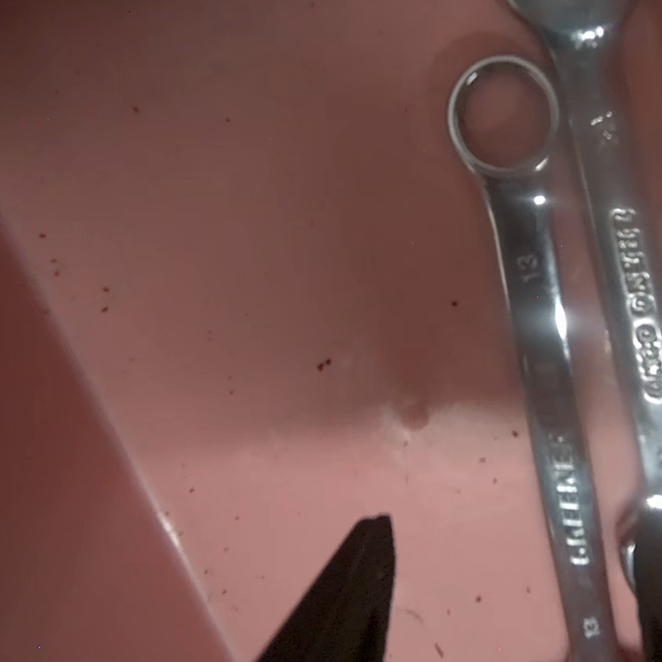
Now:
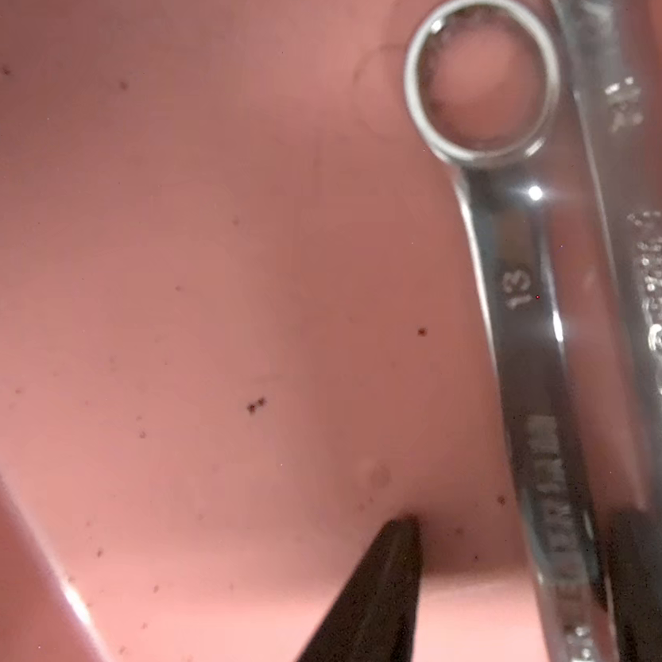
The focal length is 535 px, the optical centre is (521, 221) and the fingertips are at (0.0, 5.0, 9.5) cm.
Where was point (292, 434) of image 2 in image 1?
[351, 386]
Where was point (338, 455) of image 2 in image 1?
[388, 403]
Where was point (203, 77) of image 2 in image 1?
[290, 112]
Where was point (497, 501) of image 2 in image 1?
[512, 435]
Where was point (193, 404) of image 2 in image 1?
[273, 365]
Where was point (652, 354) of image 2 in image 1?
[628, 315]
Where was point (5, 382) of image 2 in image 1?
[121, 353]
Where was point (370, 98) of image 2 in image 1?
[417, 127]
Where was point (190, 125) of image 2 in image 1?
[278, 148]
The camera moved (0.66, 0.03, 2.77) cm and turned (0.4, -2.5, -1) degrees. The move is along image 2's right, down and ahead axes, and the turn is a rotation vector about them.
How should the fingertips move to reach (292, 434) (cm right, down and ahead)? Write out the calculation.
In image 1: (351, 386)
Lens distortion: small
Corrected for the turn = (351, 386) rotated by (-0.4, 2.5, 1) degrees = (373, 385)
Disparity in x = 373 - 292 = 81 px
Pixels from centre = 373 - 521 = -148 px
Depth = (focal length * move right - pixels from centre * move ahead) / disparity = (535 * 0.66 - (-148) * 2.77) / 81 = (353.1 - (-409.96)) / 81 = 763.06 / 81 = 9.4 cm
Right of the camera: about -4.0 cm
Down from the camera: about 3.5 cm
From the fingertips = (right, down, depth) - fingertips = (-4.0, 3.5, 9.4) - (0.0, 5.0, 9.5) = (-4.0, -1.5, -0.1) cm
Is that point where the fingertips would close? maybe
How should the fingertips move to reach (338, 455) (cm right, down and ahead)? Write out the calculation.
In image 1: (388, 403)
Lens distortion: small
Corrected for the turn = (388, 403) rotated by (-0.4, 2.5, 1) degrees = (409, 403)
Disparity in x = 409 - 338 = 71 px
Pixels from centre = 409 - 521 = -112 px
Depth = (focal length * move right - pixels from centre * move ahead) / disparity = (535 * 0.66 - (-112) * 2.77) / 71 = (353.1 - (-310.24)) / 71 = 663.34 / 71 = 9.3 cm
Right of the camera: about -3.2 cm
Down from the camera: about 3.8 cm
From the fingertips = (right, down, depth) - fingertips = (-3.2, 3.8, 9.3) - (0.0, 5.0, 9.5) = (-3.2, -1.2, -0.2) cm
Is that point where the fingertips would close? maybe
